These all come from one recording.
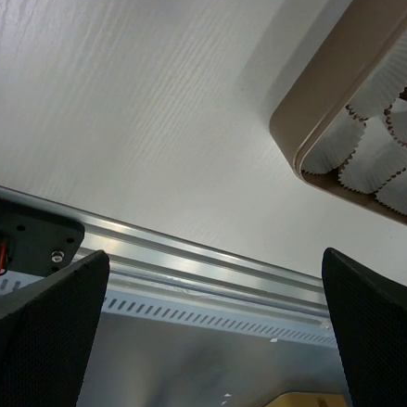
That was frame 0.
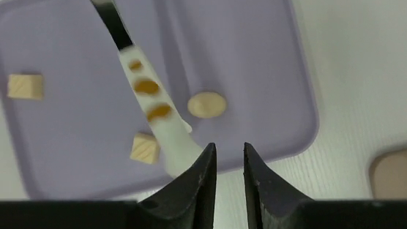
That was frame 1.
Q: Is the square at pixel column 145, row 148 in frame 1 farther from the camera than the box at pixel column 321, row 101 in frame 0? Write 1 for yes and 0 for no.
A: 1
